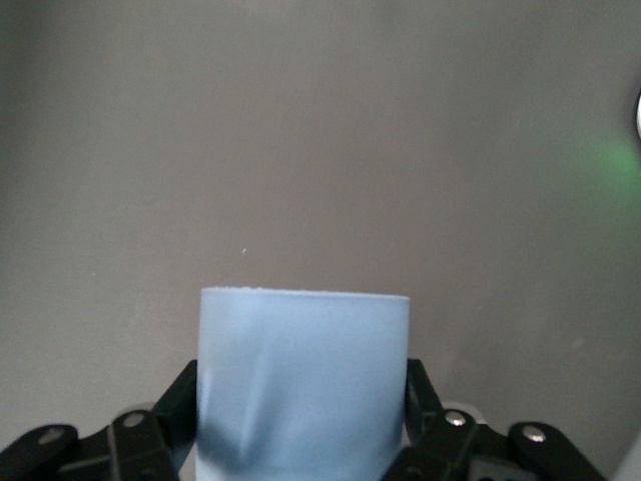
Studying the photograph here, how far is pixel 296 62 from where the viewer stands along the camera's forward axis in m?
0.475

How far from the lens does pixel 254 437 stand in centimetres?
11.6

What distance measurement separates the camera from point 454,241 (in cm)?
54.0

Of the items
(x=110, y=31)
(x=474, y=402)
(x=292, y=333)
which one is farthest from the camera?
(x=474, y=402)

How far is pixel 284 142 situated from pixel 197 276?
0.214m

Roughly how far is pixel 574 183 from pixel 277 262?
0.424 metres

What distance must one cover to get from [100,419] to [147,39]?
20.84 inches

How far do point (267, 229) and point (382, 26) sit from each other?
292 millimetres

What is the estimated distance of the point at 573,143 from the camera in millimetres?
520

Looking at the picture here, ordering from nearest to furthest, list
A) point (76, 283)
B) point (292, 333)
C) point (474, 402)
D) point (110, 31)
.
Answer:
point (292, 333) < point (110, 31) < point (76, 283) < point (474, 402)

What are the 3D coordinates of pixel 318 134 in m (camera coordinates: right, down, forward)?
(-0.006, -0.137, 0.496)

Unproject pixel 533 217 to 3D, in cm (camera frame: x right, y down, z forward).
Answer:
(29.4, -3.4, 54.0)

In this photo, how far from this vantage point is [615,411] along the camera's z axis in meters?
0.621

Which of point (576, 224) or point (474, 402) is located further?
point (474, 402)

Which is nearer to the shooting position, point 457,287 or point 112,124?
point 112,124

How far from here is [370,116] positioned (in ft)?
1.625

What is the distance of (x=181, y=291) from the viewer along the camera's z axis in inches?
20.91

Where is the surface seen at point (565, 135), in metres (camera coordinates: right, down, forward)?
(0.325, -0.143, 0.517)

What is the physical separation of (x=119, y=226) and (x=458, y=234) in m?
0.456

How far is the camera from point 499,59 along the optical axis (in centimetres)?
48.9

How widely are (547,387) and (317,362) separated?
2.080 feet

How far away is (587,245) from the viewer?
0.554 metres

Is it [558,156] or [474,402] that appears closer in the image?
[558,156]
